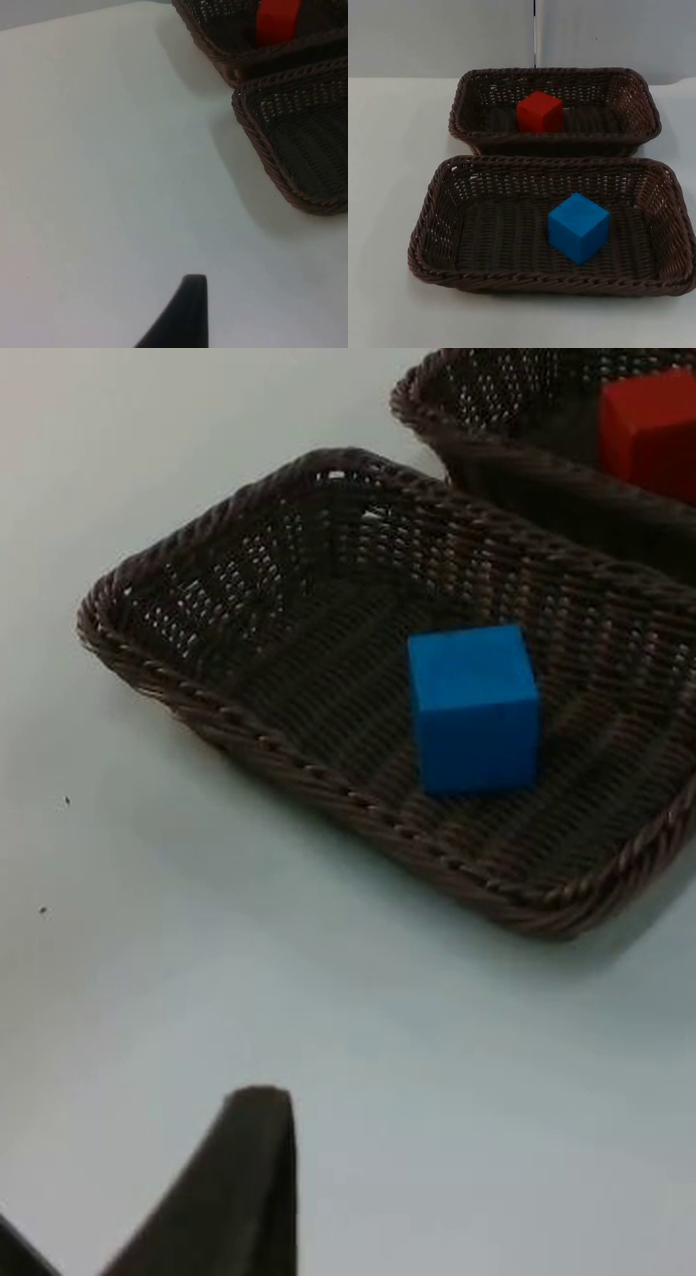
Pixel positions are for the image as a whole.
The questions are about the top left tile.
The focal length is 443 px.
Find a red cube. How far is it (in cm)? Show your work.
Position in the image: (276, 19)
Opposite edges: (256, 22), (296, 22)
Apparent span = 296 - 256 = 40 px
Physical span ~ 5.1 cm
Distance = focal length * physical span / apparent span = 443 * 5.1 / 40 = 56.5 cm
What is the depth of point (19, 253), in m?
0.441
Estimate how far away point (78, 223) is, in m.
0.463
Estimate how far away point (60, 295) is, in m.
0.414
